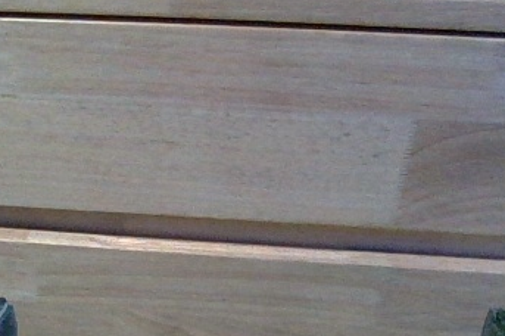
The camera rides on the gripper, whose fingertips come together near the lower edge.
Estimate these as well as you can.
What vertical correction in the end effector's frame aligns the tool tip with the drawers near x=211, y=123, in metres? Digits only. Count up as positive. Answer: -0.07
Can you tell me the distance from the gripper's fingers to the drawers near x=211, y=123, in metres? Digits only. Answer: 0.27
